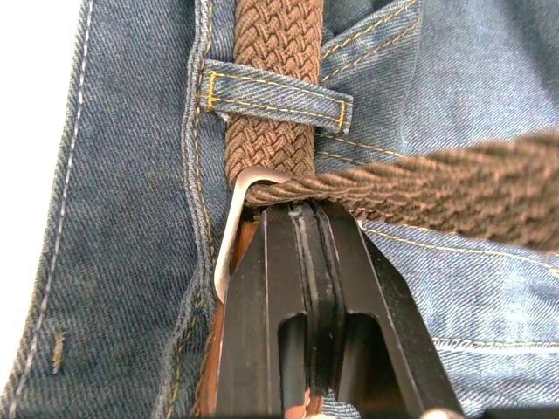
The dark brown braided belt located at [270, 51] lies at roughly 9.6 centimeters from the camera.
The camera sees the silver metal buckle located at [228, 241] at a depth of 8.7 centimeters.
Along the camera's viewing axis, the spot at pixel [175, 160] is 9.7 centimeters out.
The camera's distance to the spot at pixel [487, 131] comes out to 13.7 centimeters.
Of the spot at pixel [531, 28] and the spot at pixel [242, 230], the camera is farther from the spot at pixel [531, 28].
